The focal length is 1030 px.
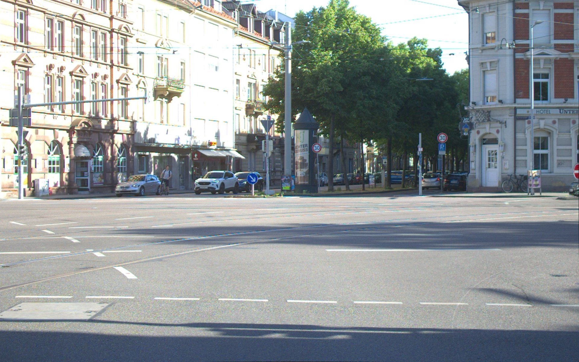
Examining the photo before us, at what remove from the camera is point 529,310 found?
1075 cm

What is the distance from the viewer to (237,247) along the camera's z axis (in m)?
17.5

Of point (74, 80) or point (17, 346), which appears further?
point (74, 80)

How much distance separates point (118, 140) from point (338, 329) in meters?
65.0

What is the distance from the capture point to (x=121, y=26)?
241 ft

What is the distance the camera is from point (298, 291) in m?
11.7

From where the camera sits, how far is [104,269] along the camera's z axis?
13684 millimetres

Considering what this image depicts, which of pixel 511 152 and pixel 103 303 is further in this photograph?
pixel 511 152

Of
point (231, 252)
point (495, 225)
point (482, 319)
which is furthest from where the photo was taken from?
point (495, 225)

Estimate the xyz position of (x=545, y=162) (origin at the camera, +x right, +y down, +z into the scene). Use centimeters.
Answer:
(1448, -81, 5810)

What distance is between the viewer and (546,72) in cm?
5775

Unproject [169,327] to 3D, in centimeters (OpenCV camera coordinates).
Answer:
(-105, 132, 916)

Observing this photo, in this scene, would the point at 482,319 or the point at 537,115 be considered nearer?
the point at 482,319

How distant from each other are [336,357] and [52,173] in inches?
2286

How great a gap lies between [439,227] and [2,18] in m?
42.5

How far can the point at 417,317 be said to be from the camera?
10.1m

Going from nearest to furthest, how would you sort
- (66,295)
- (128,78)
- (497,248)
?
(66,295), (497,248), (128,78)

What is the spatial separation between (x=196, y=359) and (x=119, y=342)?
875 mm

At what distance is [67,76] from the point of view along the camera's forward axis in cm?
6664

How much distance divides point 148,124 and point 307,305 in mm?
67717

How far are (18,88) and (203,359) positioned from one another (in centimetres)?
5506

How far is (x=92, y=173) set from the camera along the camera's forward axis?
69.9 metres

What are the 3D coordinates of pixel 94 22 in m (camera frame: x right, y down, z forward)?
(-12.97, -10.34, 69.37)
